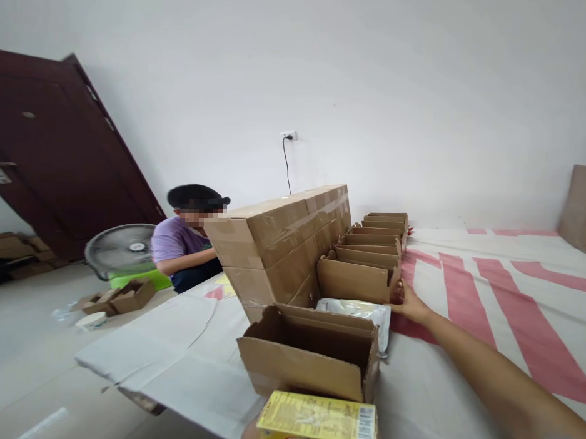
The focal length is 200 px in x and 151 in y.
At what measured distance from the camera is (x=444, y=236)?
0.901m

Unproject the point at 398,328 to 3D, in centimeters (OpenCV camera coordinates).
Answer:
(26.9, 37.2, 44.8)

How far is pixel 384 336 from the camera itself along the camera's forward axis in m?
0.399

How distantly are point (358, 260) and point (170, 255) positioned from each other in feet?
2.968

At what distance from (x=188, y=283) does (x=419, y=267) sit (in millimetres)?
970

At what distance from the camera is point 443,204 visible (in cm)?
112.5

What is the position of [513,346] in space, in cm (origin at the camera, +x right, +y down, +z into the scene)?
(47.2, 36.7, 31.3)

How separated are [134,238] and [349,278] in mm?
2189

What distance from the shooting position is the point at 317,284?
0.602 meters

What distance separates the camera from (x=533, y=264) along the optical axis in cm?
53.3

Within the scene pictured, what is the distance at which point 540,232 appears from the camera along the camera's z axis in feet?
2.439

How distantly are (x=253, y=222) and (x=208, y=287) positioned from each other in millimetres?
685

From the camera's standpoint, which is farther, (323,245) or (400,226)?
(400,226)

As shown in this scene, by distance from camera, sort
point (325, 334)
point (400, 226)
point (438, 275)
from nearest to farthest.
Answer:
point (325, 334) < point (438, 275) < point (400, 226)

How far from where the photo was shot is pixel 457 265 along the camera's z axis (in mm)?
629

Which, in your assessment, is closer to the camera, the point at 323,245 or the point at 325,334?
the point at 325,334

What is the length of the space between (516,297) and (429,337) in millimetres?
330

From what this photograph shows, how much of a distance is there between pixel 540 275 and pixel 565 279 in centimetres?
6.0

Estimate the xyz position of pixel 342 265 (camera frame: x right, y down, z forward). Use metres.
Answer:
(0.132, 0.162, 0.508)

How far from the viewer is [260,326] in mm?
388

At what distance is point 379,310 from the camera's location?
445 millimetres

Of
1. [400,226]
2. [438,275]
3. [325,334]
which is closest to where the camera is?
[325,334]
